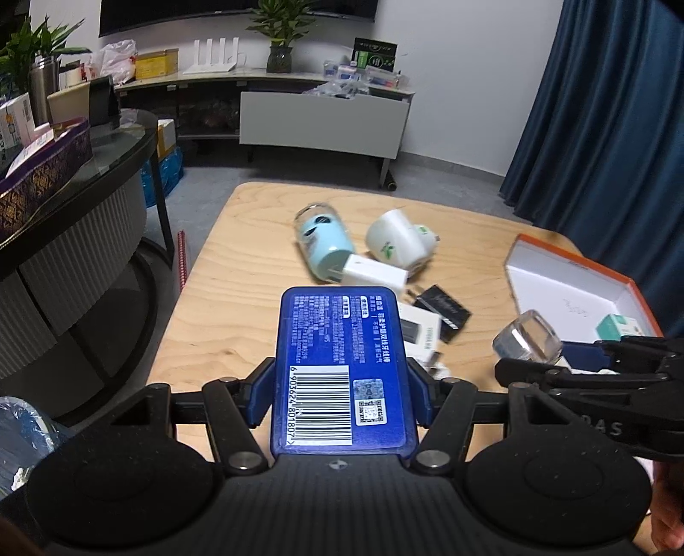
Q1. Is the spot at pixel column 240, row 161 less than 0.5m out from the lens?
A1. nope

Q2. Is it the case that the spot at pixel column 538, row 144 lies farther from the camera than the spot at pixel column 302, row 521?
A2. yep

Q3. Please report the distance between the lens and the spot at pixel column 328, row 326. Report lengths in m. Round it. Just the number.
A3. 0.12

